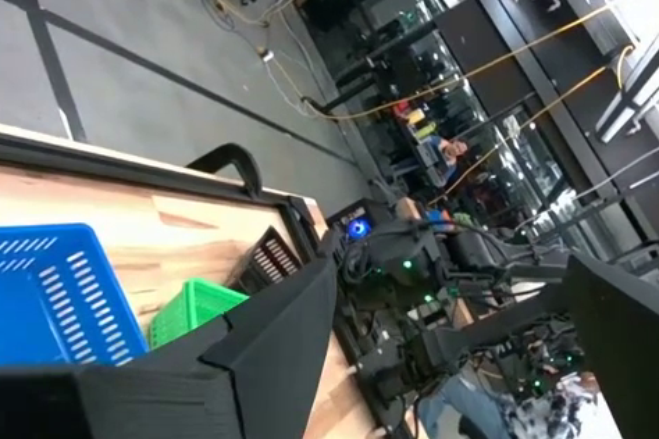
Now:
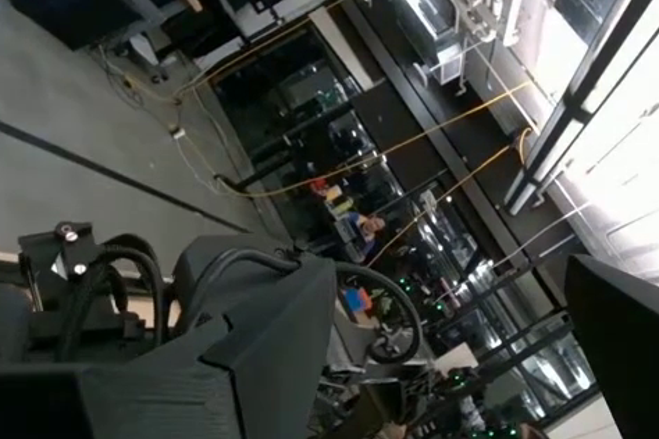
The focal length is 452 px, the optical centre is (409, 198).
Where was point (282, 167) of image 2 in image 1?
[365, 90]
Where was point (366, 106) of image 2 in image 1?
[450, 25]
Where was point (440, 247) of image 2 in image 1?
[520, 176]
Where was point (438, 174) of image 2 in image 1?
[524, 98]
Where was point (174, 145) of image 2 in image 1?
[264, 67]
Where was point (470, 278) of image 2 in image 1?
[552, 207]
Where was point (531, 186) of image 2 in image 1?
[629, 111]
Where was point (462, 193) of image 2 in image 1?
[549, 119]
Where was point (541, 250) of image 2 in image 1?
[632, 181]
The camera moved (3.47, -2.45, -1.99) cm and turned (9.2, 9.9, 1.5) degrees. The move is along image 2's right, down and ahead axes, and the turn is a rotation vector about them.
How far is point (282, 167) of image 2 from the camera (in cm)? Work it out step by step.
In image 1: (365, 90)
Lens distortion: small
Without the rotation = (365, 90) rotated by (-9.2, -9.9, -1.5) degrees = (284, 165)
Shift in x = 284 - 282 = 2 px, too small to triangulate
Depth ≈ 454.3 cm
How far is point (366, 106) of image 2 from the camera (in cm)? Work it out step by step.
In image 1: (450, 25)
Lens distortion: small
Without the rotation = (450, 25) rotated by (-9.2, -9.9, -1.5) degrees = (368, 104)
Shift in x = 368 - 366 = 2 px, too small to triangulate
Depth ≈ 472.8 cm
